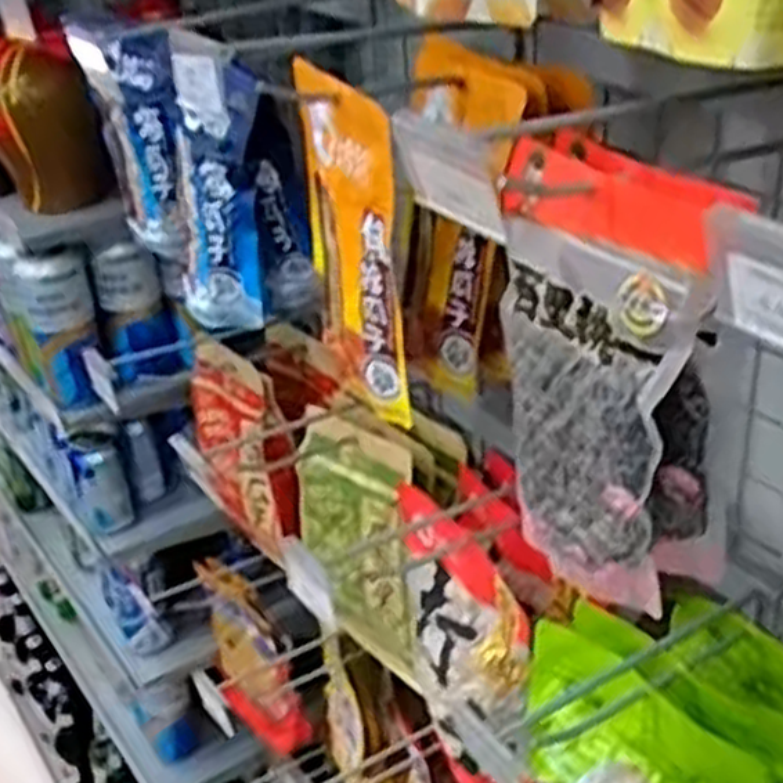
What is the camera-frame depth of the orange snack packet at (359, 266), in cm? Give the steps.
Opposite edges: (338, 79), (378, 415)
Physical size parallel to the image plane ≈ 22.0 cm
Size in pixels = √((378 - 338)² + (415 - 79)²) = 338 px
Focal length ≈ 1080 px
Depth = focal length · physical size / size in pixels = 1080 · 22.0 / 338 = 70.3 cm
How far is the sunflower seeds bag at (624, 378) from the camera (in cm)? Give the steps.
Opposite edges: (576, 155), (606, 604)
Physical size parallel to the image plane ≈ 22.8 cm
Size in pixels = √((606 - 576)² + (604 - 155)²) = 450 px
Depth = focal length · physical size / size in pixels = 1080 · 22.8 / 450 = 54.7 cm
